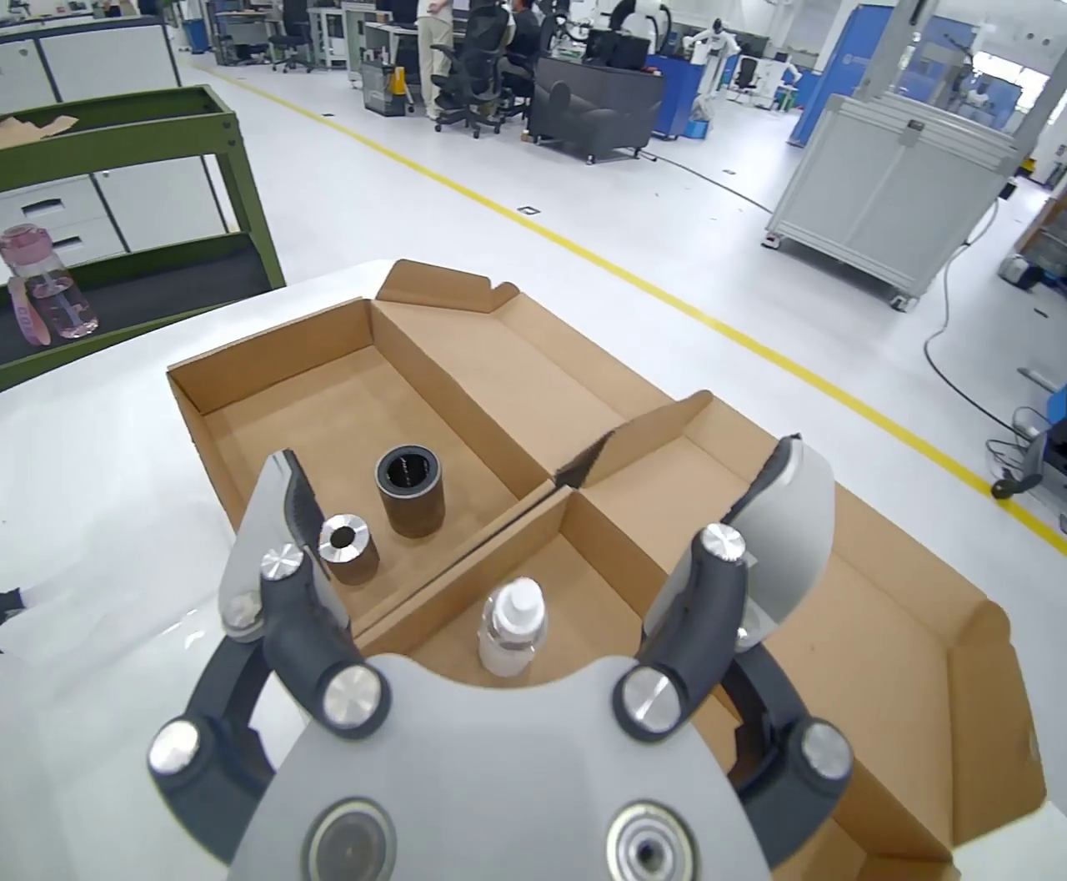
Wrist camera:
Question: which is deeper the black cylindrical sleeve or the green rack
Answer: Of the black cylindrical sleeve and the green rack, the camera is farther from the green rack.

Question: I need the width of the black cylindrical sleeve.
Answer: Width-wise, the black cylindrical sleeve comes in at 4.7 cm.

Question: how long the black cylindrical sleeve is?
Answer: The overall length of the black cylindrical sleeve works out to 8.1 cm.

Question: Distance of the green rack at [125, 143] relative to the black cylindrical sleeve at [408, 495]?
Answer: A straight line from the black cylindrical sleeve to the green rack would be 70.1 cm long.

